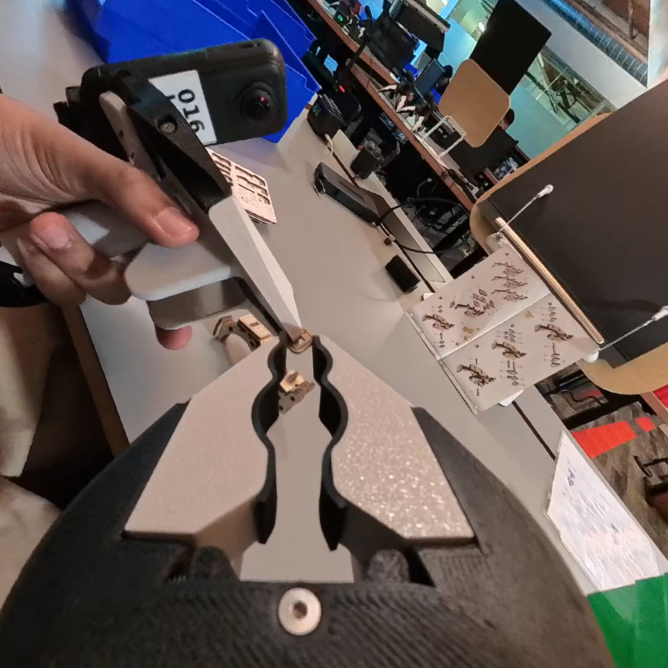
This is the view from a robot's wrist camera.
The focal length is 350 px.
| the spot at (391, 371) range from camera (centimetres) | 41.6 |
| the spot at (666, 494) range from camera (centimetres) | 351.4 |
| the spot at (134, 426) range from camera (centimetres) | 18.9 |
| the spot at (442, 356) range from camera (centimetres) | 51.2 |
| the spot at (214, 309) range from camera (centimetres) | 17.0 |
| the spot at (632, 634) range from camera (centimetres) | 30.5 |
